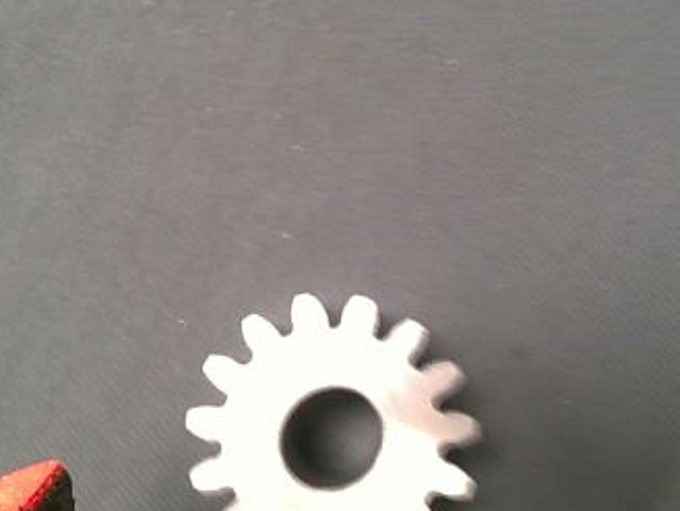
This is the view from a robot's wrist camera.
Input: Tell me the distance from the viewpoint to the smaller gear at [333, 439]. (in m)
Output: That's 0.136 metres.
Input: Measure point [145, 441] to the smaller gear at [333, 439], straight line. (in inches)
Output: Roughly 1.3 inches.
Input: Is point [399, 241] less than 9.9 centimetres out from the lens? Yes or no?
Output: No.
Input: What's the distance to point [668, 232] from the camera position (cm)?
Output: I'd estimate 13.9 centimetres.
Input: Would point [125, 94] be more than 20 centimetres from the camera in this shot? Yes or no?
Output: No.
